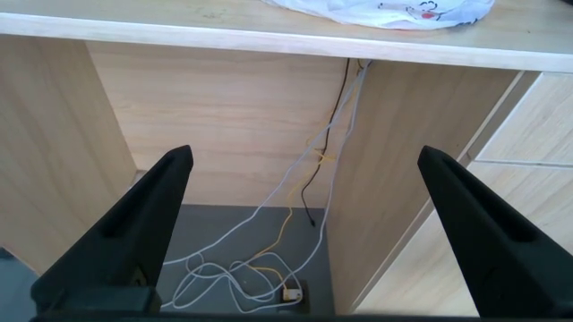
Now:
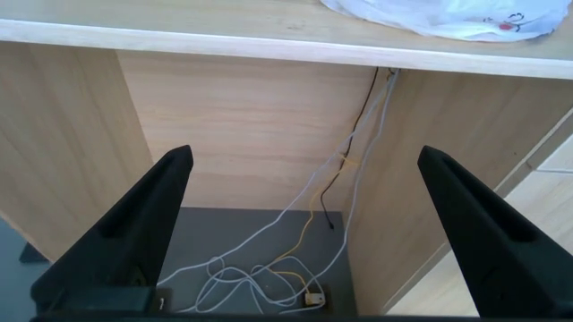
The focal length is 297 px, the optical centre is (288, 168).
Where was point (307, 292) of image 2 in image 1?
[285, 287]
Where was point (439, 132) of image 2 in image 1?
[400, 126]
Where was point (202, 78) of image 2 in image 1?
[175, 73]
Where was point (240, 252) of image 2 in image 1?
[219, 248]
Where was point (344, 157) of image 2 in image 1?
[321, 154]
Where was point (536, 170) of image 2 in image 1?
[475, 160]
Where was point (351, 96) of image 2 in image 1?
[324, 91]
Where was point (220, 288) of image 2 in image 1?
[198, 284]
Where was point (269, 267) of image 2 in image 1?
[248, 263]
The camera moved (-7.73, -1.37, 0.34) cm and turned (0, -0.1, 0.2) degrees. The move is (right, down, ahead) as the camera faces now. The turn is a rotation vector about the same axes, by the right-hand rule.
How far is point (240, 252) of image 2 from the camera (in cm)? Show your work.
Match in image 1: (219, 248)
Lens distortion: small
Without the rotation = (219, 248) rotated by (0, 0.1, -0.2) degrees = (220, 248)
Disparity in x = 220 - 240 = -20 px
Pixels from centre = 220 - 288 = -68 px
Depth = (focal length * move right - pixels from centre * move ahead) / disparity = (297 * (-7.73) - (-68) * 0.34) / (-20) = (-2295.81 - (-23.12)) / (-20) = -2272.69 / (-20) = 113.6 cm
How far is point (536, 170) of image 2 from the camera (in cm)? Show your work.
Match in image 1: (475, 160)
Lens distortion: small
Without the rotation = (475, 160) rotated by (0, 0.1, -0.2) degrees = (476, 159)
Disparity in x = 476 - 536 = -60 px
Pixels from centre = 476 - 288 = 188 px
Depth = (focal length * move right - pixels from centre * move ahead) / disparity = (297 * (-7.73) - 188 * 0.34) / (-60) = (-2295.81 - 63.92) / (-60) = -2359.73 / (-60) = 39.3 cm
